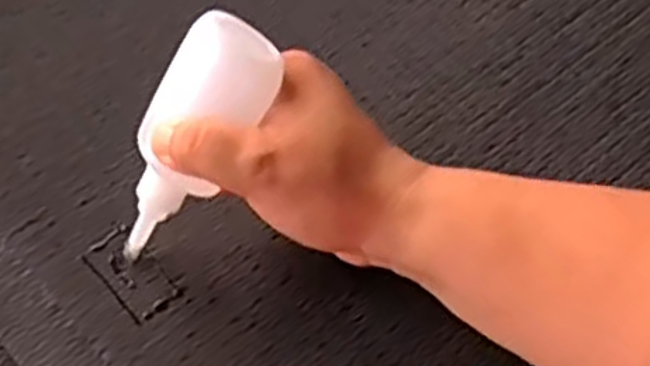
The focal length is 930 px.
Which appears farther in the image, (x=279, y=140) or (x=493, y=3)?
(x=493, y=3)

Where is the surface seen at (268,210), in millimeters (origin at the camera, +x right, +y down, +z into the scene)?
(-23, 11, 379)

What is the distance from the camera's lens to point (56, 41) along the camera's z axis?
19.73 inches

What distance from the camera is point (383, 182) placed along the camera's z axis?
0.381m

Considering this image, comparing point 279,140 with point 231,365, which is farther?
point 231,365

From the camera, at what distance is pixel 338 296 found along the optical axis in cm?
44.0

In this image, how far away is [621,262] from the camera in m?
0.360

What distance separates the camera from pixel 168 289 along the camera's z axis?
1.417 ft

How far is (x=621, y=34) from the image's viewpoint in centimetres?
53.8

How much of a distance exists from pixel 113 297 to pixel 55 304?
27 millimetres

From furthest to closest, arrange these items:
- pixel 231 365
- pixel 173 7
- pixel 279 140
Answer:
pixel 173 7
pixel 231 365
pixel 279 140

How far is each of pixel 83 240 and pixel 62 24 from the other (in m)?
0.136

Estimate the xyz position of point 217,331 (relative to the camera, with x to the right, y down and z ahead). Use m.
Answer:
(-0.049, 0.068, 0.423)

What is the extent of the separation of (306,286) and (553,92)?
7.11 inches

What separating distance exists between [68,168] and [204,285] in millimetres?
95

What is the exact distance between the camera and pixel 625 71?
0.524 m

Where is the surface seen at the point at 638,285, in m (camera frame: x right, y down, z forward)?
(0.119, 0.039, 0.357)

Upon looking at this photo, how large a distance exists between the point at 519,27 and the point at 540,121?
0.065m

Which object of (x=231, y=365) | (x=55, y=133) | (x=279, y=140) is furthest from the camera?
(x=55, y=133)

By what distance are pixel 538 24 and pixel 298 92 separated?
20.6cm

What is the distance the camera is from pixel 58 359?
41.3 centimetres

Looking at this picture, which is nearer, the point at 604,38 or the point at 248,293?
the point at 248,293

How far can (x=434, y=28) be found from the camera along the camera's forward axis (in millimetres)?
528
